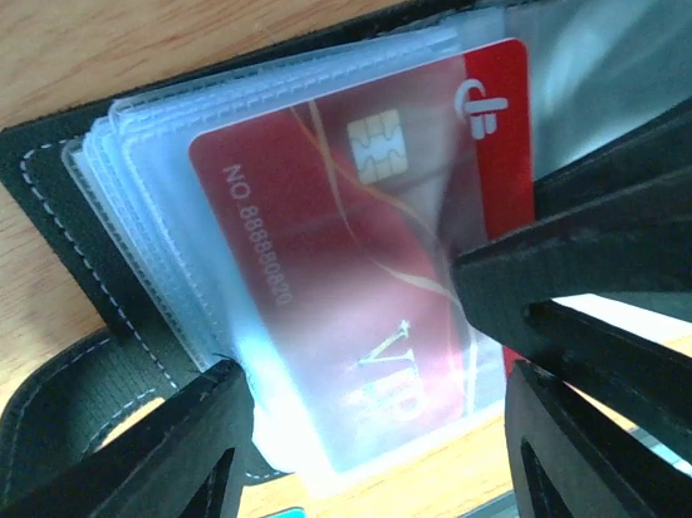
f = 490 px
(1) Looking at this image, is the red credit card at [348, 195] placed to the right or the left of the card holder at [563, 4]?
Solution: left
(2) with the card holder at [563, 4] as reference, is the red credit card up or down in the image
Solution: down
